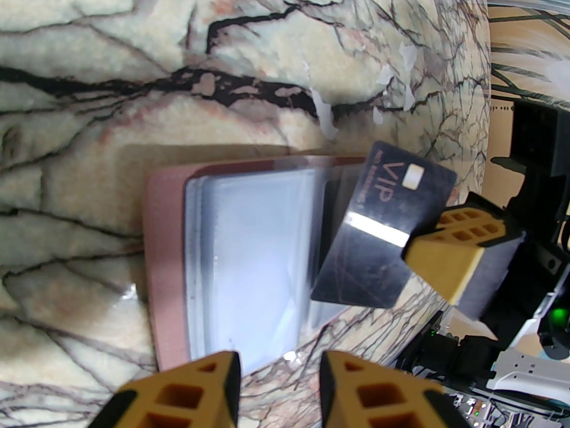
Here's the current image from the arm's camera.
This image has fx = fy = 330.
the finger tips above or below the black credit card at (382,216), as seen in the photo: below
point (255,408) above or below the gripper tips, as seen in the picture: below
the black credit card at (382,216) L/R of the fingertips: right
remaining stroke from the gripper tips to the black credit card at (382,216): 6 cm
